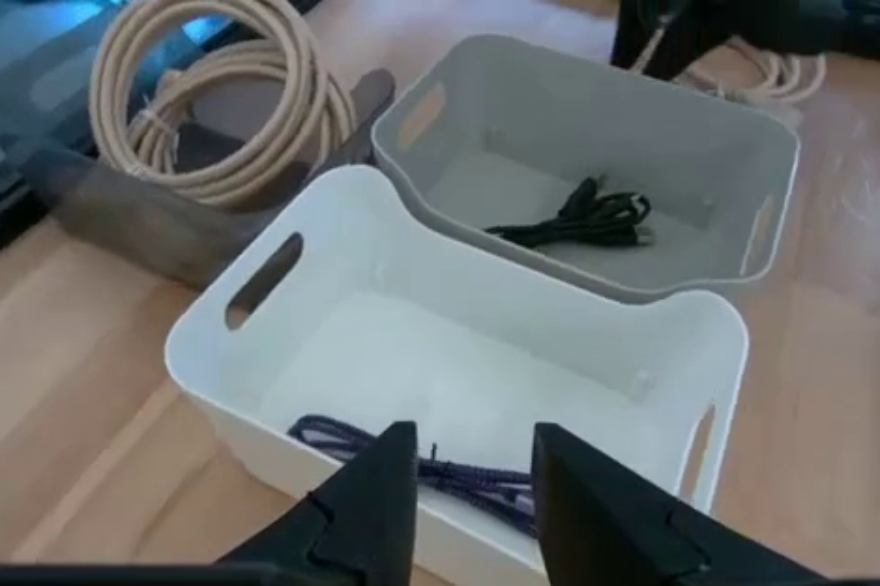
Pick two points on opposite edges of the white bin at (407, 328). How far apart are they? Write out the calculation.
Actual size ≈ 20.3 cm
Edges: (211, 287), (718, 474)
Apparent size = √((718 − 211)² + (474 − 287)²) = 540 px
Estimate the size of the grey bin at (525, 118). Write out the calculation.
Actual size ≈ 20.1 cm
Edges: (382, 116), (780, 231)
Apparent size = √((780 − 382)² + (231 − 116)²) = 414 px
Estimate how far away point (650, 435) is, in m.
0.290
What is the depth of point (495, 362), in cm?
31.6
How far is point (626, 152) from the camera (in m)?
0.376
